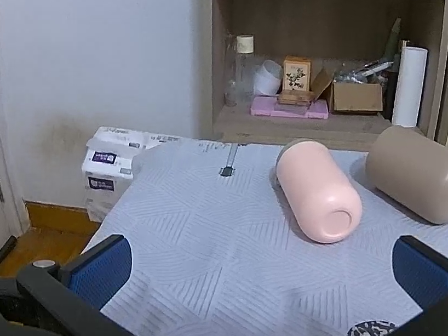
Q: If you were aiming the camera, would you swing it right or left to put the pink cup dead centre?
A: right
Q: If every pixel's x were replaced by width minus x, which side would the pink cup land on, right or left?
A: left
